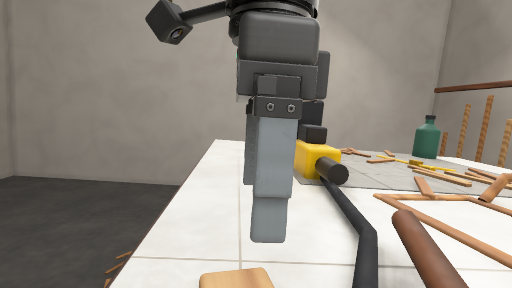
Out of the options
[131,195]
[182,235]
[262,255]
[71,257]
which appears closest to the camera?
[262,255]

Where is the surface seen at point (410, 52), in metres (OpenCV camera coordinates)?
(1.814, -1.074, 2.976)

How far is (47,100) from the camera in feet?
9.048

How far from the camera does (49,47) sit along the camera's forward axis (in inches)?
105.83

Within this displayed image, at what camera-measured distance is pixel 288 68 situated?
14.6cm

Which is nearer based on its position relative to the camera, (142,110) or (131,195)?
(131,195)

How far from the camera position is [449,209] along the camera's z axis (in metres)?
0.506

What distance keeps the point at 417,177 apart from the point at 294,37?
738 millimetres

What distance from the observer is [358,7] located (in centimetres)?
286.3

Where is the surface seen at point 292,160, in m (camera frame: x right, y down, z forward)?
(0.020, 0.009, 0.139)

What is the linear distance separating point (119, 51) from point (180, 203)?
2906 millimetres

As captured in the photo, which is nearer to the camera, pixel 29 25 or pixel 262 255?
pixel 262 255

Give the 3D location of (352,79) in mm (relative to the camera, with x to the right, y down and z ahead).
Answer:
(1130, -755, 2970)

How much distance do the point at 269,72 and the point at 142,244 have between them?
0.827ft

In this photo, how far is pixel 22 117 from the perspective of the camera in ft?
9.065

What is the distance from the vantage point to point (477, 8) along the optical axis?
8.515ft

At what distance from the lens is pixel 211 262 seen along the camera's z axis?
267 millimetres

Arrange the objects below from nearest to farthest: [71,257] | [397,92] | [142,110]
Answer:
1. [71,257]
2. [142,110]
3. [397,92]

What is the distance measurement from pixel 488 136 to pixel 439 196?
2.544 meters

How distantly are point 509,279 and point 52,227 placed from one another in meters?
2.355

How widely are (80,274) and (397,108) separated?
10.961 feet

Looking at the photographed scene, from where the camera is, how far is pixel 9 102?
8.928ft

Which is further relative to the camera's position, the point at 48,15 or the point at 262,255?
the point at 48,15
